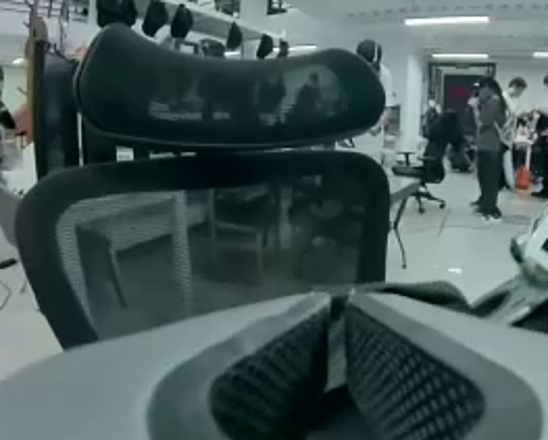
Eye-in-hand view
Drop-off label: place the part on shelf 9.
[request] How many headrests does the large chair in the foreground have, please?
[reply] One headrest
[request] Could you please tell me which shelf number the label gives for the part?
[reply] The label says the part should go on shelf 9.
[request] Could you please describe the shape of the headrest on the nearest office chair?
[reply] It is a wide, curved shape with rounded ends.
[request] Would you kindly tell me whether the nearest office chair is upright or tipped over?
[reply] Upright
[request] Given the point at column 69, row 19 and the point at column 165, row 265, return the one farther from the camera.
[reply] The point at column 69, row 19.
